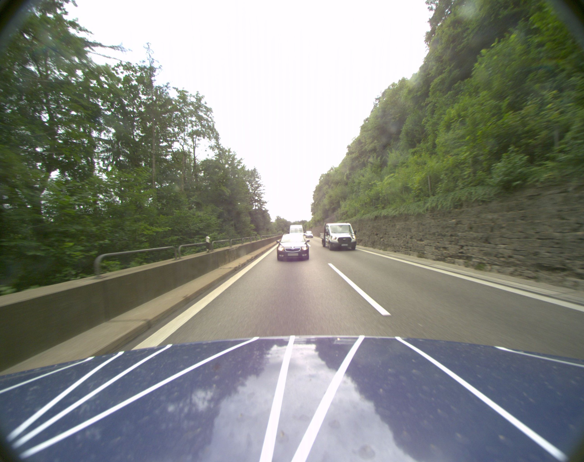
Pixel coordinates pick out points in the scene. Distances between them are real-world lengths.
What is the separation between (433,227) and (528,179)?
3875mm

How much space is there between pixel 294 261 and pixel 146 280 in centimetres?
803

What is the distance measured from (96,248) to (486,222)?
1436cm

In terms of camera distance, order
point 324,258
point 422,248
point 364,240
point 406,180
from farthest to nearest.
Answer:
point 364,240 > point 406,180 > point 324,258 > point 422,248

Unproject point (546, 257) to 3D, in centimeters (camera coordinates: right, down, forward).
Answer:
(632, 59, 512)

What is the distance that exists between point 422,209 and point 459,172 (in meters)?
2.23

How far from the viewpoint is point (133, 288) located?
4.06 m

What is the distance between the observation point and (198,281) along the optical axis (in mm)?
6660

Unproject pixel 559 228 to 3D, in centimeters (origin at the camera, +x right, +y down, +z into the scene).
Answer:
(647, -12, 498)

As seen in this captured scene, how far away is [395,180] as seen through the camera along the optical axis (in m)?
18.5

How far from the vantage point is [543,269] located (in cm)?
513

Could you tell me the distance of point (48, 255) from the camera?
7365 millimetres

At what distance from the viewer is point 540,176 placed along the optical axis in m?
5.74

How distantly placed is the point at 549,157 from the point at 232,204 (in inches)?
1254

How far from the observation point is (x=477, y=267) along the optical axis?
22.5 ft

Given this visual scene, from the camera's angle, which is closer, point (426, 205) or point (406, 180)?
point (426, 205)

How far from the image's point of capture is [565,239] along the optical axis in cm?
485

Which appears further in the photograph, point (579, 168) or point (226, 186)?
point (226, 186)

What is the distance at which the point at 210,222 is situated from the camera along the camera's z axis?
20396 mm

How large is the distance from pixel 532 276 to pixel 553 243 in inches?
36.1

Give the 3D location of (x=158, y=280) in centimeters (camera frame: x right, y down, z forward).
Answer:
(-313, 110, 477)

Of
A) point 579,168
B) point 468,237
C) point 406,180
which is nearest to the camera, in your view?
point 579,168
